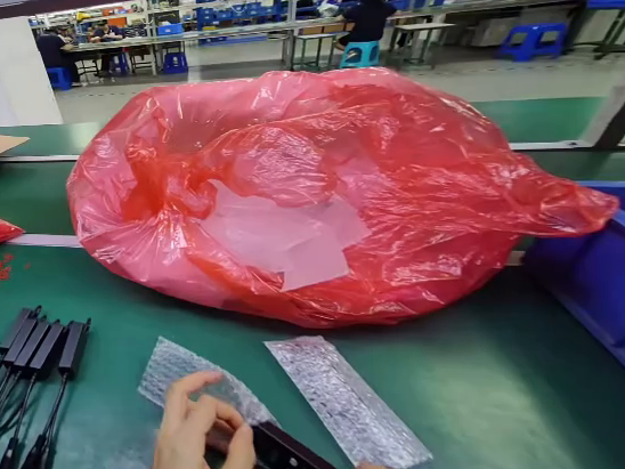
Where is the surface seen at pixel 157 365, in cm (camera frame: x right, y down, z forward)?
(-16.8, 20.3, 43.7)

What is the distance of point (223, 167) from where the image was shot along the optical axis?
1.623ft

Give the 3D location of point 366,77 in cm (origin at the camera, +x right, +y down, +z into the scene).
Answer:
(11.3, -38.6, 73.2)

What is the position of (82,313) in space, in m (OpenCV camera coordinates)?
(-0.306, 0.167, 0.485)

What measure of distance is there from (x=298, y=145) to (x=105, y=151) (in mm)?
348

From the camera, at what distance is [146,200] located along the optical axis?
1.511 ft

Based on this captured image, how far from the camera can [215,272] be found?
485 mm

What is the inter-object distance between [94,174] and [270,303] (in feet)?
1.265

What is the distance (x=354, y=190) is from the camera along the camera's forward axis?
22.33 inches

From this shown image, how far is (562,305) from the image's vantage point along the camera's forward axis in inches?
26.97

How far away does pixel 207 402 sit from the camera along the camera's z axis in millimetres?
368

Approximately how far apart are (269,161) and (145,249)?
0.739ft

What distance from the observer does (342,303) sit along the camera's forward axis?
528 mm

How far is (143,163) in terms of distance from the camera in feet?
1.313

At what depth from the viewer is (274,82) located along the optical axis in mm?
767
